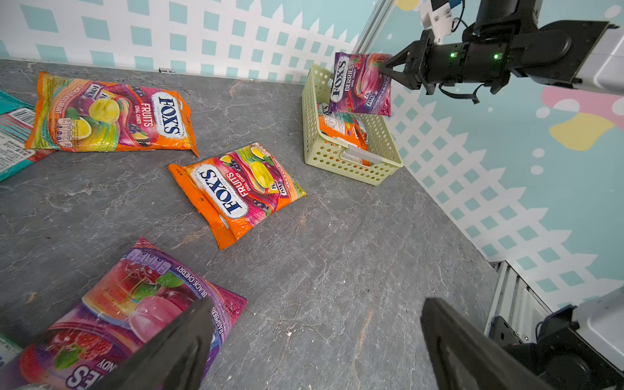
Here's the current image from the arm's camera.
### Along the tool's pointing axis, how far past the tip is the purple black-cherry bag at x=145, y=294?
7 cm.

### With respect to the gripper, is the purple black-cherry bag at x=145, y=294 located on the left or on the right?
It's left for the purple black-cherry bag at x=145, y=294.

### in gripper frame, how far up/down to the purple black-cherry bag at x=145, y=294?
Move the gripper 8 cm down.

